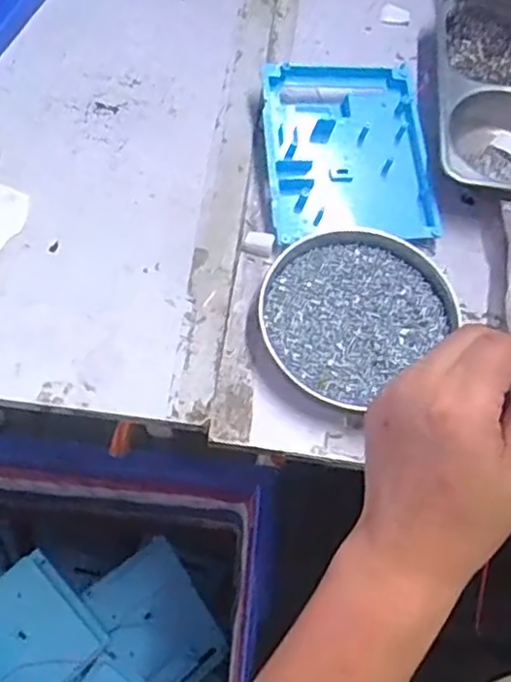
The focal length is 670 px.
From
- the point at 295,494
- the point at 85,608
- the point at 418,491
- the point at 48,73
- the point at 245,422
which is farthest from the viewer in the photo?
the point at 85,608

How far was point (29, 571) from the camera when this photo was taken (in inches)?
29.58

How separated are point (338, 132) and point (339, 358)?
0.655 ft

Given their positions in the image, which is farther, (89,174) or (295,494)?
(295,494)

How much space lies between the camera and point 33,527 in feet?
3.106

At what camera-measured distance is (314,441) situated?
44.2 centimetres

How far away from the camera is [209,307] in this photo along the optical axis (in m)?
0.469

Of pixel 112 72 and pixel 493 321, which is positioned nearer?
pixel 493 321

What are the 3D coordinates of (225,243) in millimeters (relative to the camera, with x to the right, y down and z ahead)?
(-22, -73, 493)

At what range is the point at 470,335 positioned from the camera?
310mm

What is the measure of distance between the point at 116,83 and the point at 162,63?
46 mm

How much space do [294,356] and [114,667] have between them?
49.2 cm

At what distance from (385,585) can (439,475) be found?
0.055 metres

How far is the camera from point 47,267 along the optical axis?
0.478m

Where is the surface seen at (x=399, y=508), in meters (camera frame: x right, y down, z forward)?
(0.063, 0.072, 0.295)

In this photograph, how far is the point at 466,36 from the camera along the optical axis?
57.7 cm

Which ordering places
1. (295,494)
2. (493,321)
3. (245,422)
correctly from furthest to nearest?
(295,494)
(493,321)
(245,422)

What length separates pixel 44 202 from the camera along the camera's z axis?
497mm

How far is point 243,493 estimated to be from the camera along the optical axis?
69.6cm

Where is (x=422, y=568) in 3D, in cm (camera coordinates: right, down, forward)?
(7.1, 9.7, 29.3)

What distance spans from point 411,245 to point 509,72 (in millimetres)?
192

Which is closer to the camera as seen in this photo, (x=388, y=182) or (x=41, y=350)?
(x=41, y=350)

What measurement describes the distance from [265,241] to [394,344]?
0.123 metres
